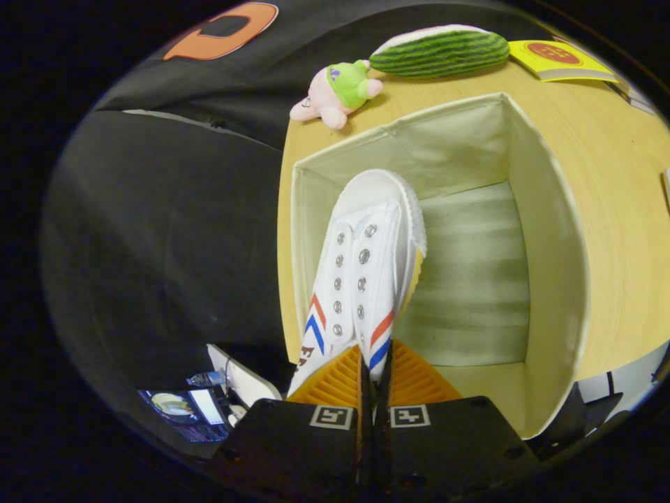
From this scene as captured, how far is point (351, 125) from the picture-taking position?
1.235ft

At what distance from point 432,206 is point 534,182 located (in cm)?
16.4

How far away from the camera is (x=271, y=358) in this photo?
0.815 meters

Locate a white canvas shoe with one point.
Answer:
(361, 269)

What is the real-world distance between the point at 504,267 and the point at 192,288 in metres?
0.884

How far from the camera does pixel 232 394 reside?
23.85 inches

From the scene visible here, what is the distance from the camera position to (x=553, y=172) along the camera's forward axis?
0.075 meters

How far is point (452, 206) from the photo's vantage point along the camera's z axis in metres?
0.260

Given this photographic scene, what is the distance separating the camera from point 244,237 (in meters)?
0.811

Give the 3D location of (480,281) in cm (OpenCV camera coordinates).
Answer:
(17.3, 4.2, 22.8)

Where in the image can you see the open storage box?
(550, 265)

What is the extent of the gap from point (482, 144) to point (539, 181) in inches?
3.03

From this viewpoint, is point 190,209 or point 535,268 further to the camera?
point 190,209

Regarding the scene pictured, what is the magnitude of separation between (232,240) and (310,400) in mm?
803

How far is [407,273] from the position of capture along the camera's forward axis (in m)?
0.118

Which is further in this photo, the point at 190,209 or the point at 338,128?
the point at 190,209

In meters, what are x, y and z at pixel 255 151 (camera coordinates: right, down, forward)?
(-0.330, -0.440, 0.756)

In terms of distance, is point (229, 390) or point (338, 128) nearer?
point (338, 128)

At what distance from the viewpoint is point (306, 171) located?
223 millimetres
